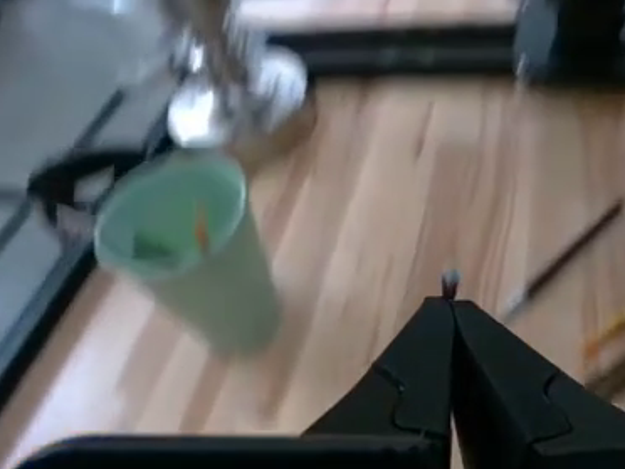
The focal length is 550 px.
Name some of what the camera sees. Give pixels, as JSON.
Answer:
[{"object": "brush", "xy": [449, 283]}]

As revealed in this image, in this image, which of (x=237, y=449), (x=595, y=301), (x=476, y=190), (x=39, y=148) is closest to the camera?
(x=237, y=449)

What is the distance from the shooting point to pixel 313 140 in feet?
1.595

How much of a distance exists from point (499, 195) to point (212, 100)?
0.254m

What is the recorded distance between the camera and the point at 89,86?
2.493 metres

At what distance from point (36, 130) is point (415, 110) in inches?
87.84

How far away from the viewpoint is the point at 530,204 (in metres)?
0.372

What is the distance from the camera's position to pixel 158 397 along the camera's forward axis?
35.6 centimetres

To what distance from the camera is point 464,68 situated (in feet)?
1.583

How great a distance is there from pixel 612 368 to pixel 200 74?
378 millimetres

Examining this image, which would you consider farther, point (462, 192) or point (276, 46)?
point (276, 46)

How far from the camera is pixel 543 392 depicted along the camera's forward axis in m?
0.065

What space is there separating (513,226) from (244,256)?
0.614ft

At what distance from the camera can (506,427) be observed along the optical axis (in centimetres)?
6.5

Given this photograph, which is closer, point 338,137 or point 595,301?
point 595,301

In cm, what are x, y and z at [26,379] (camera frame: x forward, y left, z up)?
(39.4, 18.8, -9.7)

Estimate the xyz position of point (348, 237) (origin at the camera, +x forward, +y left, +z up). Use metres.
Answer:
(0.400, -0.028, -0.002)

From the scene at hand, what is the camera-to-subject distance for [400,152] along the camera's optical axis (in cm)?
44.6
